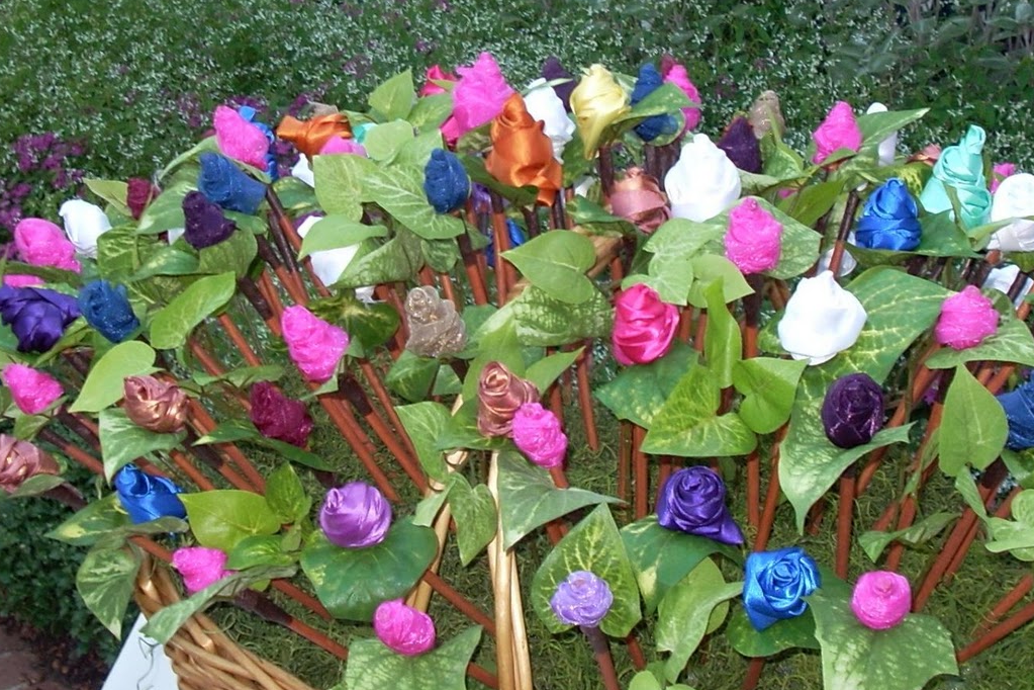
Query: What does the copper ribbon rose near (524, 151) measure across? Report lengths in metres.
Result: 0.04
Query: How far off is the copper ribbon rose near (524, 151) from the flower arrangement near (670, 428)? Report lengths in metres.
Result: 0.20
Query: What's the distance from my viewpoint to the flower arrangement near (670, 428)? Report lengths in metres.
Result: 1.34
